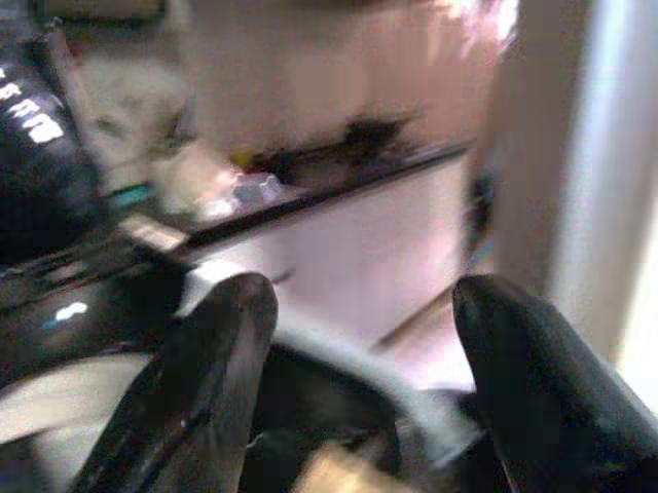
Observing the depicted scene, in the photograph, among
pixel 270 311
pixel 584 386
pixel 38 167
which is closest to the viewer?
pixel 584 386

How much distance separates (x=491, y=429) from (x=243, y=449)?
0.047 meters

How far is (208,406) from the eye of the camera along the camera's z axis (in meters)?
0.062

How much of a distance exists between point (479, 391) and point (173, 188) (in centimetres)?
108.8

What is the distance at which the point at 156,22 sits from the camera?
3.442 ft

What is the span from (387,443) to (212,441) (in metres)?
0.238

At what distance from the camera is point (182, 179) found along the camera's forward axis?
3.414ft

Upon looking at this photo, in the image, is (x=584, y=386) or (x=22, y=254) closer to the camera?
(x=584, y=386)

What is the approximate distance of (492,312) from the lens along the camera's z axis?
3.28 inches

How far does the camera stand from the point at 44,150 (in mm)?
400

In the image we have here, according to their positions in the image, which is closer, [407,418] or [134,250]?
[407,418]

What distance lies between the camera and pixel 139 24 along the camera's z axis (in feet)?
3.335

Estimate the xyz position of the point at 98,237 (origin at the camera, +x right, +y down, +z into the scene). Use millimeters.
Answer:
(-253, -15, 444)

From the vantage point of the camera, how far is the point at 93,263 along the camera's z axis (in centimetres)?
44.4

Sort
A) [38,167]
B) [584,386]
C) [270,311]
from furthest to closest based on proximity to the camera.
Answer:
[38,167] → [270,311] → [584,386]

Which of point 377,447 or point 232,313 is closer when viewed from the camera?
point 232,313

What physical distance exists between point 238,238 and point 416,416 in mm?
679

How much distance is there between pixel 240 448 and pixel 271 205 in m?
0.951

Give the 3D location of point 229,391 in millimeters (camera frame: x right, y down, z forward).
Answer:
(-17, 23, 68)

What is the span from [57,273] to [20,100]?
0.172 metres

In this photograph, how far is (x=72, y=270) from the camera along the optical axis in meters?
0.436

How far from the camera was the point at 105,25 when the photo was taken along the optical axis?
96.0cm

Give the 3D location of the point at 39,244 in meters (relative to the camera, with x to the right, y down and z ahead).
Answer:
(-0.297, -0.007, 0.417)
